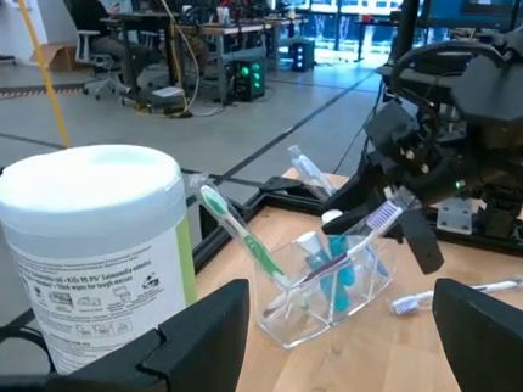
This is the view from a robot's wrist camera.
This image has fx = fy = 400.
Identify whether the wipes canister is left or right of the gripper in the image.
Left
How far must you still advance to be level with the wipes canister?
3.8 in
